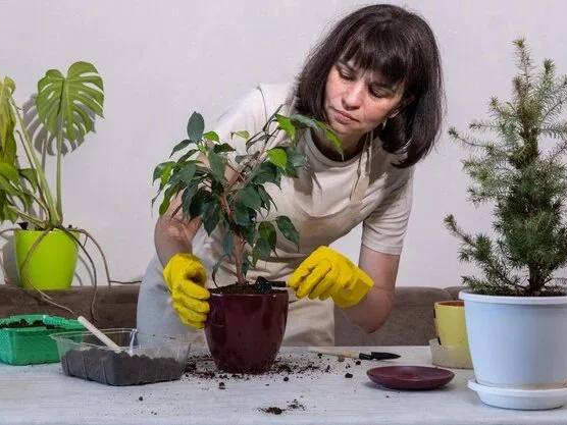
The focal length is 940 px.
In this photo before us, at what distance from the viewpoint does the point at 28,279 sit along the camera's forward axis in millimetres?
2514

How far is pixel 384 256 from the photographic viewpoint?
6.06 ft

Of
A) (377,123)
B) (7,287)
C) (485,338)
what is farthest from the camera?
(7,287)

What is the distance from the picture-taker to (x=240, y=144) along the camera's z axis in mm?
1696

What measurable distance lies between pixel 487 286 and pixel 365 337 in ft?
4.31

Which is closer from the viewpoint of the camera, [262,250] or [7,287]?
[262,250]

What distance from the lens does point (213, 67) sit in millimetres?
2702

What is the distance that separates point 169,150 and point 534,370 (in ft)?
5.60

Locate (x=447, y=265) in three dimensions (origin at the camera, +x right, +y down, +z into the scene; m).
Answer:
(0.49, 0.16, 2.80)

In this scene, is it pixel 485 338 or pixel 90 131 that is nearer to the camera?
pixel 485 338

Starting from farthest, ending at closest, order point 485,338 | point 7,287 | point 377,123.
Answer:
point 7,287, point 377,123, point 485,338

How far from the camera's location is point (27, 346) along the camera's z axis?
4.83ft

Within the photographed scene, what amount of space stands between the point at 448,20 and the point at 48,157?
123cm

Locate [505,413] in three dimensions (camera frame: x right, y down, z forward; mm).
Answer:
(275, 249, 1157)

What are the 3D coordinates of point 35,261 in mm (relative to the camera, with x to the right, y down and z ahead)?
(-666, 131, 2510)

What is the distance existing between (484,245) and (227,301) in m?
0.38

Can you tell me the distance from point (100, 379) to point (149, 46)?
1.54m

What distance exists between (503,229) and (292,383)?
0.37m

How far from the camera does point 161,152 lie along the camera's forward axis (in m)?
2.69

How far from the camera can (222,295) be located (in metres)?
1.37

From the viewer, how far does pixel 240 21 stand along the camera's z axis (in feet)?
8.88

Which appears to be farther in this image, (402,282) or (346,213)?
(402,282)

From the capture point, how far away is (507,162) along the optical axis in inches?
50.1
